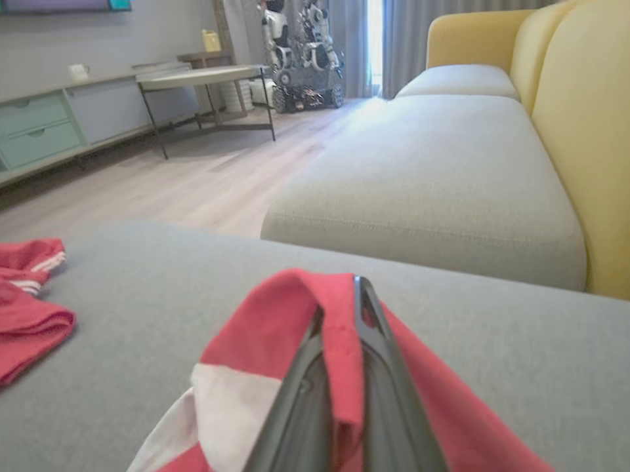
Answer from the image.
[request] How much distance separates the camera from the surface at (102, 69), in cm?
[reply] Close to 244.8 centimetres.
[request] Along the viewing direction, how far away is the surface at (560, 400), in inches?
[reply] I'd estimate 7.6 inches.
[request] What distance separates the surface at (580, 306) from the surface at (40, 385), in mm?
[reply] It's about 482 millimetres.
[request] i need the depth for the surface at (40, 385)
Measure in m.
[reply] Looks like 0.270 metres.
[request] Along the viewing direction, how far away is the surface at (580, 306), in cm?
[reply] The surface at (580, 306) sits about 27.7 centimetres away.
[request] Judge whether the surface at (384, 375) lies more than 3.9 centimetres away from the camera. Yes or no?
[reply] yes
